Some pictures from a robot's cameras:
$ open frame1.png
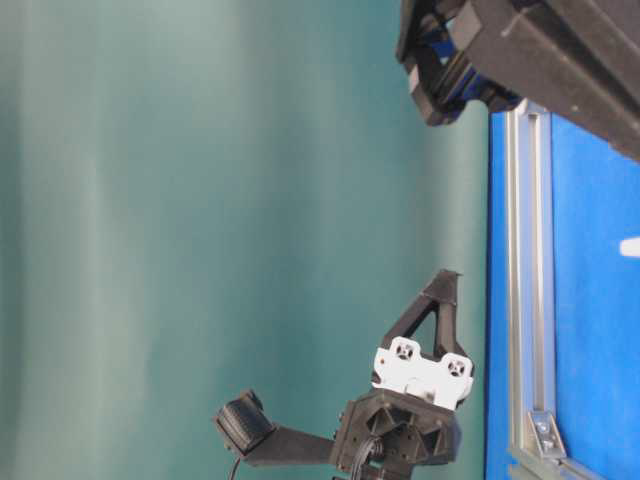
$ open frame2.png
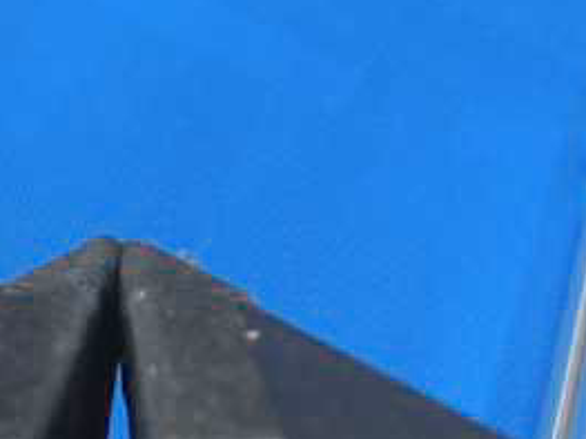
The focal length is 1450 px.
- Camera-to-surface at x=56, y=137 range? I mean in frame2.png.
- 303 mm
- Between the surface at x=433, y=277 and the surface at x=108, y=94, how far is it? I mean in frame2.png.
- 80 mm
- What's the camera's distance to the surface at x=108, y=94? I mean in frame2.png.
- 315 mm
